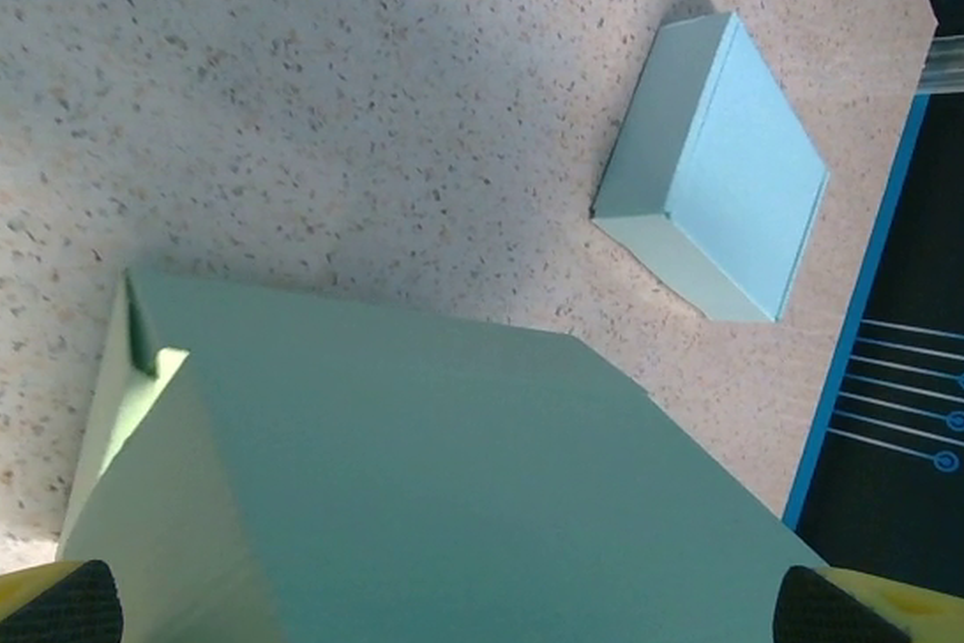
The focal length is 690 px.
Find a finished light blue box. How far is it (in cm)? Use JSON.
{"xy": [715, 175], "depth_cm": 32.9}
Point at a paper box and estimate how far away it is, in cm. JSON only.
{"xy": [574, 582], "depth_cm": 12.3}
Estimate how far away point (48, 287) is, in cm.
18.9
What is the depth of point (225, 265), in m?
0.222
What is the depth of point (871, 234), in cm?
64.3
